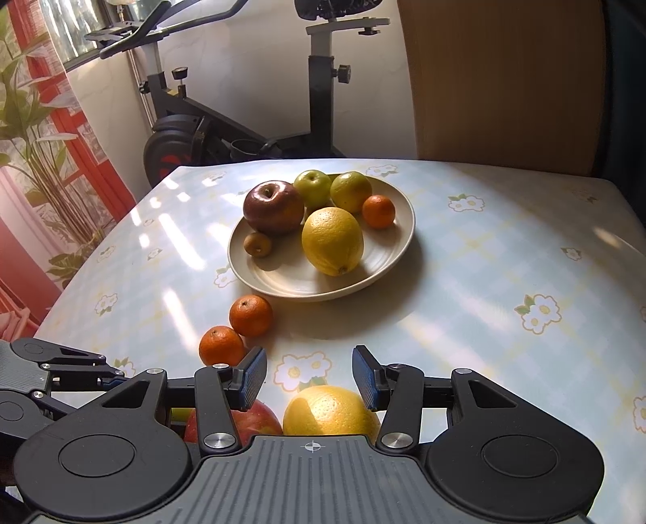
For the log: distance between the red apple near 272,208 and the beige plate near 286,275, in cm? about 7 centimeters
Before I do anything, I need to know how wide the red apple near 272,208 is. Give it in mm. about 67 millimeters
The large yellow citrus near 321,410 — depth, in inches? about 6 inches
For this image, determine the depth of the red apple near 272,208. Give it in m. about 0.30 meters
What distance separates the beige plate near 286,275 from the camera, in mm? about 302 millimeters
